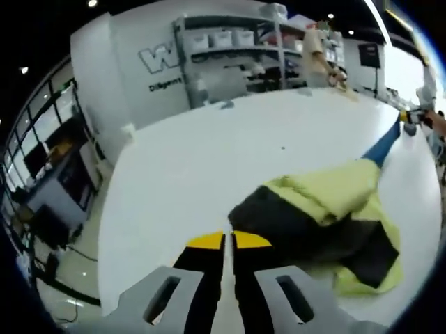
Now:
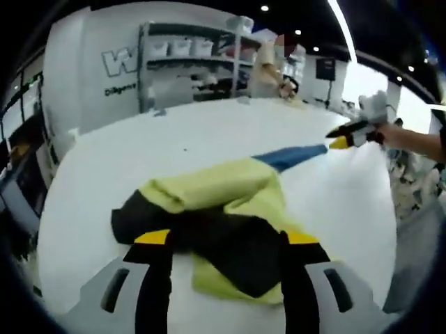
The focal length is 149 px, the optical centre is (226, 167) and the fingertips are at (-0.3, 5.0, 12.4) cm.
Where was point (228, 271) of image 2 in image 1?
[360, 270]
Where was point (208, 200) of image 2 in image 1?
[347, 208]
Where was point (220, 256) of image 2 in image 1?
[355, 259]
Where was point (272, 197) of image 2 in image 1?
[377, 201]
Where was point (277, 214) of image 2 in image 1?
[383, 218]
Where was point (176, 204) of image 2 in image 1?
[326, 215]
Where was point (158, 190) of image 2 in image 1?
[301, 194]
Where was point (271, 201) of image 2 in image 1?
[376, 205]
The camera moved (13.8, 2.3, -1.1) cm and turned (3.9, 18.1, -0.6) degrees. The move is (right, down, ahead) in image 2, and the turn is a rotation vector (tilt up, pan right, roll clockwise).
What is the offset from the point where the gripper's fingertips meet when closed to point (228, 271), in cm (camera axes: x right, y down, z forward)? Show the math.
In image 1: (360, 270)
Lens distortion: too large to triangulate
Estimated depth: about 14.3 cm
Right of the camera: about 0.2 cm
Down from the camera: about 12.2 cm
From the fingertips = (right, down, depth) - fingertips = (0.2, 12.2, 14.3) - (-0.3, 5.0, 12.4) = (0.5, 7.2, 1.9) cm
Would the fingertips close on that exact spot? no
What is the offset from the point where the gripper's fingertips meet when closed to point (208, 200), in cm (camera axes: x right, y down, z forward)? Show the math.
In image 1: (347, 208)
Lens distortion: too large to triangulate
Estimated depth: about 20.3 cm
Right of the camera: about -2.4 cm
Down from the camera: about 4.7 cm
From the fingertips = (right, down, depth) - fingertips = (-2.4, 4.7, 20.3) - (-0.3, 5.0, 12.4) = (-2.1, -0.3, 7.9) cm
Would the fingertips close on that exact spot? no
